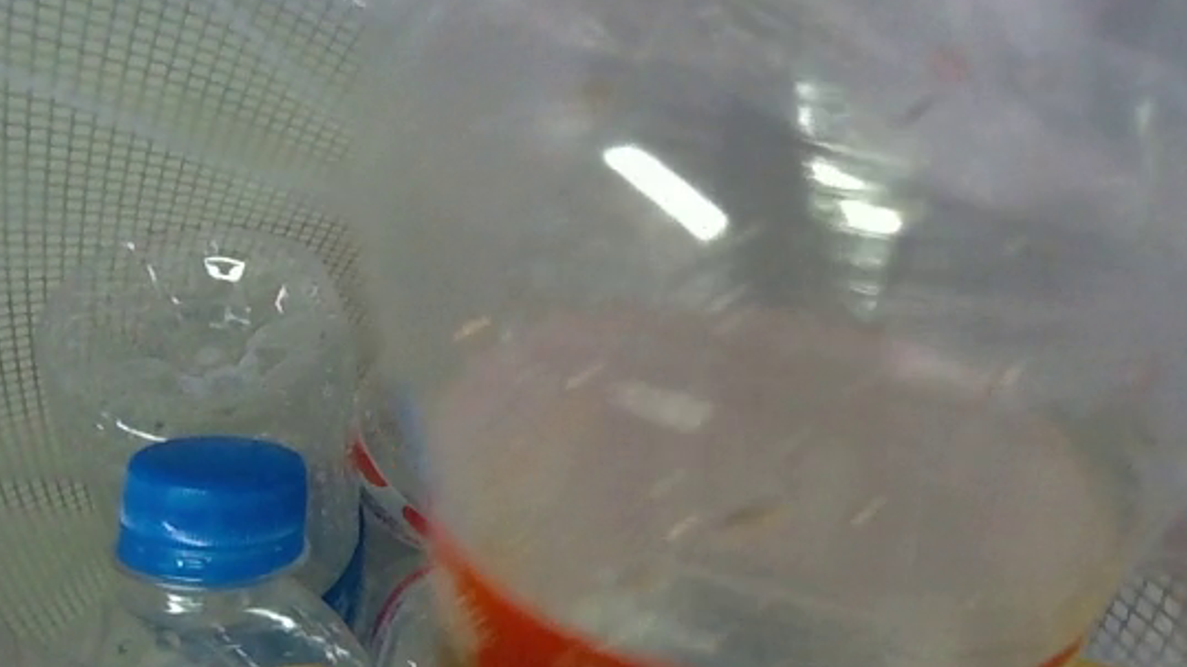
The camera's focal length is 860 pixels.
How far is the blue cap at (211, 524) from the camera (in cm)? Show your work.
True size ~ 2.6 cm
Opposite edges: (209, 587), (216, 437)
Size in pixels = sqrt((216 - 209)**2 + (587 - 437)**2) = 150 px
Distance from the camera = focal length * true size / size in pixels = 860 * 2.6 / 150 = 14.9 cm
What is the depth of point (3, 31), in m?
0.121
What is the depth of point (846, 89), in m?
0.146
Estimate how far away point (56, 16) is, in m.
0.124
